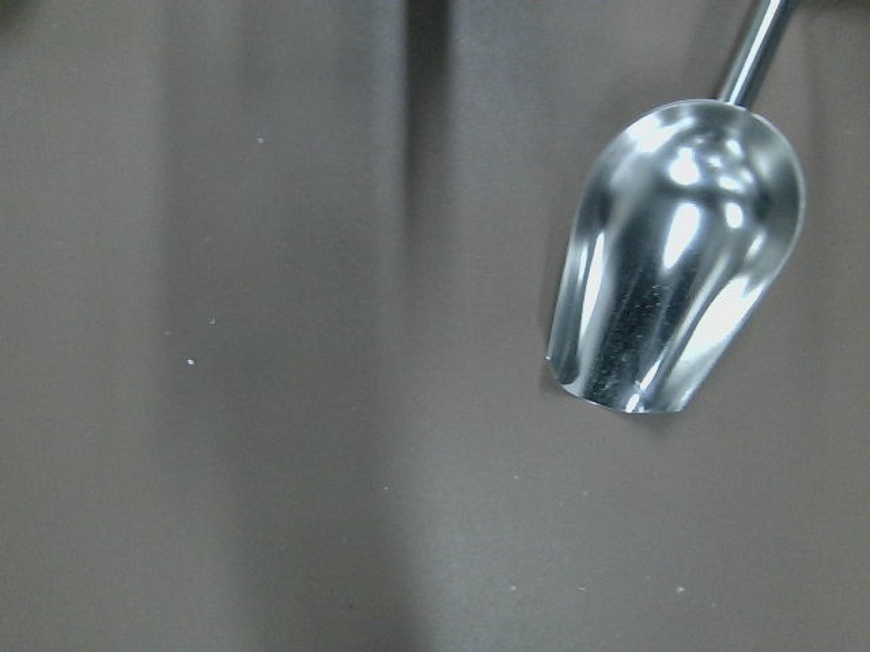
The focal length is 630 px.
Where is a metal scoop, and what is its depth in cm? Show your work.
Location: (689, 218)
Opposite edges: (608, 147), (782, 267)
Size in pixels = √((782 - 608)² + (267 - 147)²) = 211 px
Physical size ≈ 9.8 cm
Depth = focal length × physical size / size in pixels = 630 × 9.8 / 211 = 29.3 cm
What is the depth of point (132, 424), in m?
0.324
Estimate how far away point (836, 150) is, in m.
0.321
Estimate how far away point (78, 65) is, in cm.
32.5
